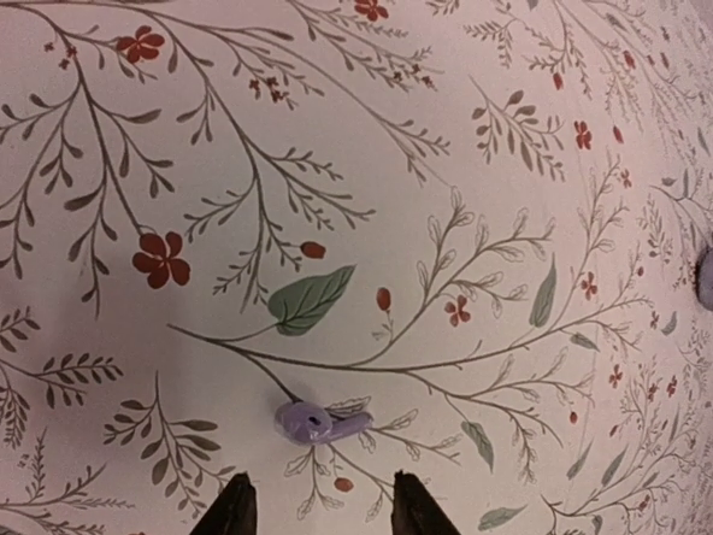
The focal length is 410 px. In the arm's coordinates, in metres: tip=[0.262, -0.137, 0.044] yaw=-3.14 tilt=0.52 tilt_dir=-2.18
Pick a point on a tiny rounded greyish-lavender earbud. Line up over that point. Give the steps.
Tiny rounded greyish-lavender earbud: at (305, 422)
Going straight down, the gripper lands at: (286, 431)
Gap right in the image ~ 0.007 m
Gap up in the image ~ 0.003 m
Image right, in the arm's axes = (cos(yaw), sin(yaw)) = (cos(-3.14), sin(-3.14)) = (-1.000, -0.002)
Image up, in the arm's axes = (-sin(yaw), cos(yaw)) = (0.002, -1.000)
Move = gap right * image right + gap up * image up = 0.007 * (-1.000, -0.002) + 0.003 * (0.002, -1.000) = (-0.007, -0.003) m
Goal = tip + move = (0.262, -0.137) + (-0.007, -0.003) = (0.255, -0.140) m
Distance to move = sqrt((-0.007)**2 + (-0.003)**2) = 0.008 m
Already lined up (within 0.02 m)? 0.008 < 0.02, so yes
